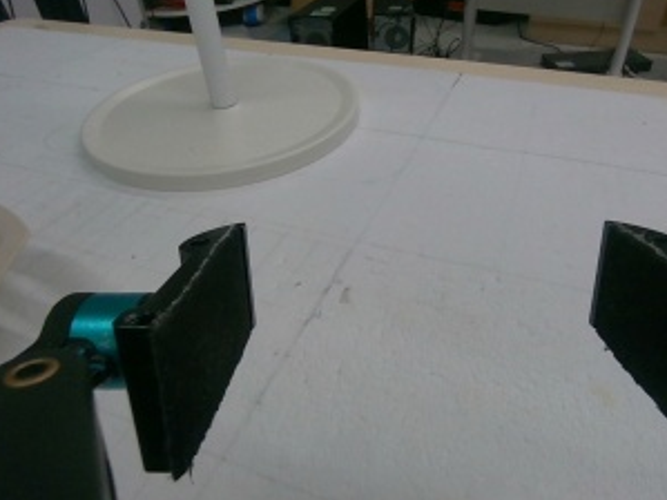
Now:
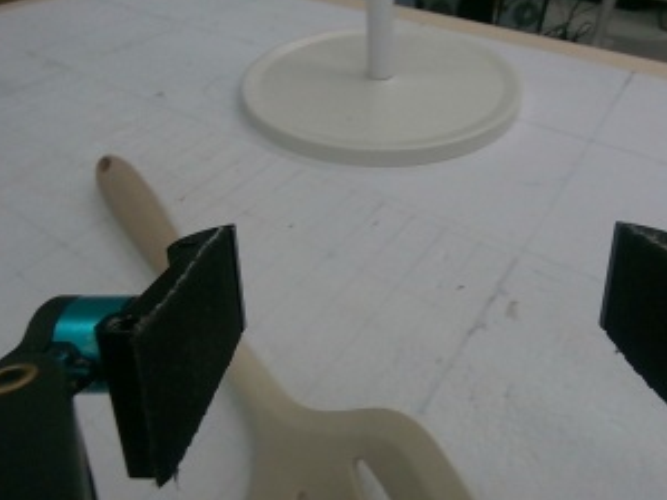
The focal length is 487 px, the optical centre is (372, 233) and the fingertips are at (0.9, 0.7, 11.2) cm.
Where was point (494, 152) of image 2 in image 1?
[334, 160]
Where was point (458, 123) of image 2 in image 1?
[297, 138]
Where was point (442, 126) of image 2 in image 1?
[282, 142]
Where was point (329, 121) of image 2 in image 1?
[170, 153]
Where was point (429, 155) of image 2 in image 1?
[270, 170]
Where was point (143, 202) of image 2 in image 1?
out of view
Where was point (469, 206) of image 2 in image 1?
[309, 210]
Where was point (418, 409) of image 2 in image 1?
[254, 401]
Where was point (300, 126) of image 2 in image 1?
[141, 161]
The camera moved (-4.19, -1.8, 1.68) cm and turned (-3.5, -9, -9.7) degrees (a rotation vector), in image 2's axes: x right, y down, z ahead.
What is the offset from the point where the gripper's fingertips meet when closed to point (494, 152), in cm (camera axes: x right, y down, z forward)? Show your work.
Same point in image 1: (334, 160)
Lens distortion: small
Without the rotation = (334, 160) rotated by (3.5, 9, 9.7) degrees = (426, 130)
Parallax in x = 426 - 494 = -68 px
Pixels from centre = 426 - 372 = 54 px
Depth = (focal length * move right - pixels from centre * move ahead) / parallax = (487 * (-4.19) - 54 * 1.68) / (-68) = (-2040.53 - 90.72) / (-68) = -2131.25 / (-68) = 31.3 cm
Right of the camera = (x - centre x) * depth / focal length = (494 - 372) * 31.3 / 487 = 7.8 cm
Down from the camera = (y - centre y) * depth / focal length = (152 - 233) * 31.3 / 487 = -5.2 cm
From the fingertips = (right, down, depth) - fingertips = (7.8, -5.2, 31.3) - (0.9, 0.7, 11.2) = (6.9, -5.9, 20.1) cm
Between the fingers? no
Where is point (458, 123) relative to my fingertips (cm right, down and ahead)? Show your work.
Same point in image 1: (297, 138)
Lens distortion: small
Without the rotation = (297, 138) rotated by (3.5, 9, 9.7) degrees = (393, 103)
Parallax in x = 393 - 458 = -65 px
Pixels from centre = 393 - 372 = 21 px
Depth = (focal length * move right - pixels from centre * move ahead) / parallax = (487 * (-4.19) - 21 * 1.68) / (-65) = (-2040.53 - 35.28) / (-65) = -2075.81 / (-65) = 31.9 cm
Right of the camera = (x - centre x) * depth / focal length = (458 - 372) * 31.9 / 487 = 5.6 cm
Down from the camera = (y - centre y) * depth / focal length = (123 - 233) * 31.9 / 487 = -7.2 cm
From the fingertips = (right, down, depth) - fingertips = (5.6, -7.2, 31.9) - (0.9, 0.7, 11.2) = (4.7, -7.9, 20.7) cm
Between the fingers? no
